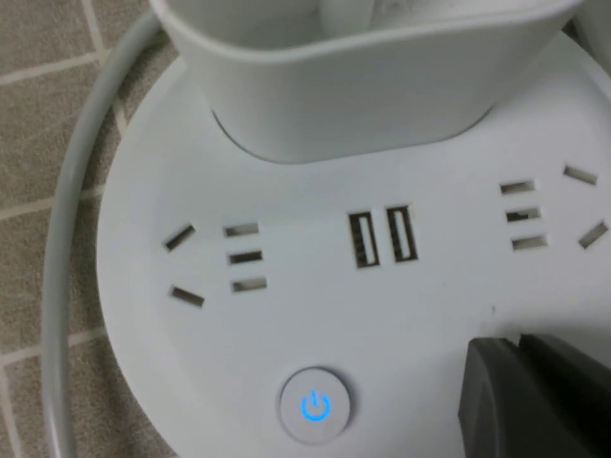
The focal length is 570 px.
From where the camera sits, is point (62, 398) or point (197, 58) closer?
point (197, 58)

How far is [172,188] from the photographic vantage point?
0.132 m

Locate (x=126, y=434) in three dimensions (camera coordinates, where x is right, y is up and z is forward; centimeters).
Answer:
(-4.7, -5.5, 15.2)

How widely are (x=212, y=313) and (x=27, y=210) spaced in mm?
69

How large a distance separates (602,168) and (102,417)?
0.456 ft

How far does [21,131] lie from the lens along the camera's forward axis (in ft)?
0.536

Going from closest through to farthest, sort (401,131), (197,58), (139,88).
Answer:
(197,58) → (401,131) → (139,88)

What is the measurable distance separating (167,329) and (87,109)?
0.072 metres

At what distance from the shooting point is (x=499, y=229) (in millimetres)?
131

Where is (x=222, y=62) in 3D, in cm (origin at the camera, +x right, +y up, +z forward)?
(-1.2, 2.4, 8.2)

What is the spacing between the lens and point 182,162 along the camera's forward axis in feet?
0.436

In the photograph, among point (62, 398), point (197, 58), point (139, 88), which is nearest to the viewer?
point (197, 58)

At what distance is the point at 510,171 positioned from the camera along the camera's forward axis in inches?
5.22

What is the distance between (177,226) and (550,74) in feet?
0.307

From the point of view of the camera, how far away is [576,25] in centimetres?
15.9

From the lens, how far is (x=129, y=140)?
13.7cm

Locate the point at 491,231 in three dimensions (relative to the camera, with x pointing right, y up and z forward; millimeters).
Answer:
(42, -1, 131)

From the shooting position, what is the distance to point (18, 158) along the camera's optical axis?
16.2 centimetres

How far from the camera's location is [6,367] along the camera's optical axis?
0.503ft

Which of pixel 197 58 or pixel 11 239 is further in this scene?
pixel 11 239

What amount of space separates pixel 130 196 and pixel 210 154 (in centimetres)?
2.1

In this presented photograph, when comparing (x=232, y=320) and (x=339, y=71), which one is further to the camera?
(x=232, y=320)

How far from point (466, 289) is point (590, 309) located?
1.07 inches
